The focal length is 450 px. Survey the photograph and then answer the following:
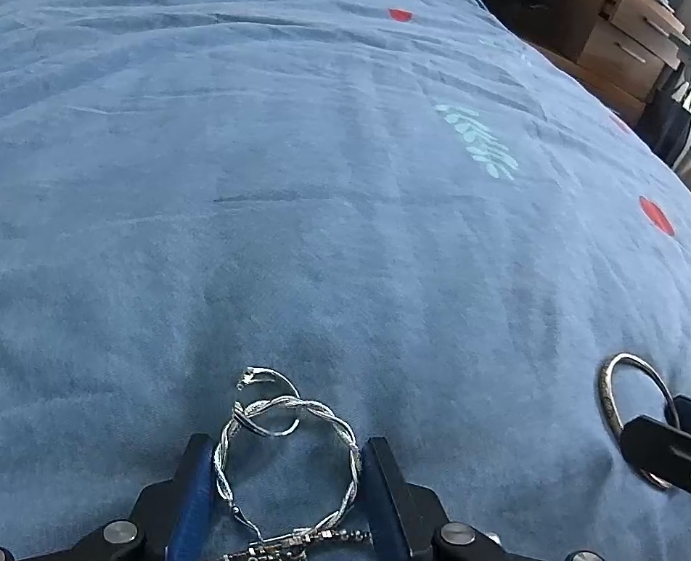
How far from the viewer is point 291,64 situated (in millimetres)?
286

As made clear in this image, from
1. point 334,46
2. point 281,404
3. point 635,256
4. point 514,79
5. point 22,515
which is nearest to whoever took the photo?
point 22,515

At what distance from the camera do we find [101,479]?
9.1 cm

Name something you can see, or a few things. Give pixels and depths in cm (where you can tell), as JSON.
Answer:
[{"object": "blue bedspread", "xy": [207, 165], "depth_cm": 18.2}, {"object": "twisted silver bracelet", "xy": [337, 455]}]

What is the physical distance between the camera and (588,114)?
1.613ft

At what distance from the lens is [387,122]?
26.0 centimetres

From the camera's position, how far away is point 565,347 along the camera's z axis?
174mm

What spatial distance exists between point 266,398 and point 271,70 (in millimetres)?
232

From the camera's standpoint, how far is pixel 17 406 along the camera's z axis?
94mm

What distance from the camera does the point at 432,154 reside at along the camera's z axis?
0.247 meters

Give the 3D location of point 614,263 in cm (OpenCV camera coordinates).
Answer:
(16.8, -1.5, 24.3)

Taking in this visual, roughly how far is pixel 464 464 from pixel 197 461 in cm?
7.8

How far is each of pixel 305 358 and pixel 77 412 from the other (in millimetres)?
68

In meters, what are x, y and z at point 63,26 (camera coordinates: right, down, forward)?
(-0.220, -0.221, 0.272)

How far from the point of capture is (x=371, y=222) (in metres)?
0.185

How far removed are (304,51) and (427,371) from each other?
27.4 centimetres

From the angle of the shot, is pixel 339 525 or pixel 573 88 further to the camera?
pixel 573 88

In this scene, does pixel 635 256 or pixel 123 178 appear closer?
pixel 123 178
